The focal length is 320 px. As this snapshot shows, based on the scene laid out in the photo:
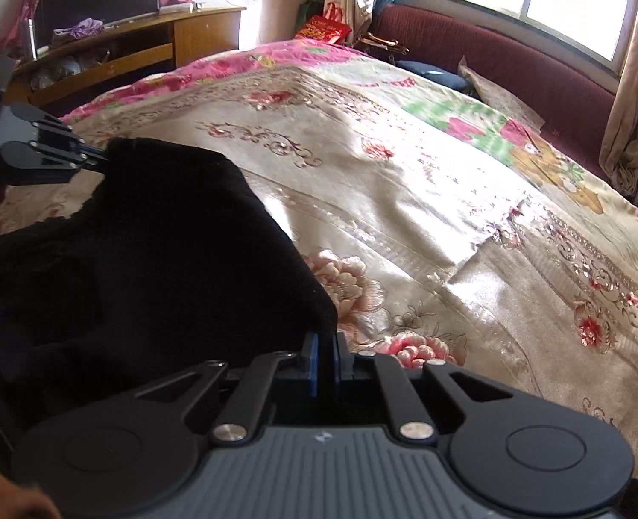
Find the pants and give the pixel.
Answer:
(148, 250)

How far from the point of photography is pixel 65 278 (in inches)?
8.68

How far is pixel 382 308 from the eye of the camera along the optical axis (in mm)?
299

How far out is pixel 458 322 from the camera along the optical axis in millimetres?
294

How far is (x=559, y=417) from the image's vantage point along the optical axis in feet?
0.163

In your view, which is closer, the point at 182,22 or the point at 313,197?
the point at 313,197

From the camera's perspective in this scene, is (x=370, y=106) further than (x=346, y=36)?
No

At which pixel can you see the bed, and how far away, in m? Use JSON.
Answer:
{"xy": [413, 182], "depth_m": 0.443}

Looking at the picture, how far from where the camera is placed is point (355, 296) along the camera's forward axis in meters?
0.305

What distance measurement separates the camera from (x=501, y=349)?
0.909 feet

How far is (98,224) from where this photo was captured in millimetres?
255

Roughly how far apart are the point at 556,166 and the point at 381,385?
844 millimetres

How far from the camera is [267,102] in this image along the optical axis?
1.792 ft

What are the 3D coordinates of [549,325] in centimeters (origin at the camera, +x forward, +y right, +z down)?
(30.5, 28.0, 7.8)

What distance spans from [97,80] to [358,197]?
1145 millimetres

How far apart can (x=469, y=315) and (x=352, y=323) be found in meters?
0.126

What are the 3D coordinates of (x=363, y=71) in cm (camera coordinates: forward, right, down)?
(84.9, 13.5, -57.8)

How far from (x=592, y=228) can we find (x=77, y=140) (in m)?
0.812

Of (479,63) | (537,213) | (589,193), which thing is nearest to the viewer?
(537,213)
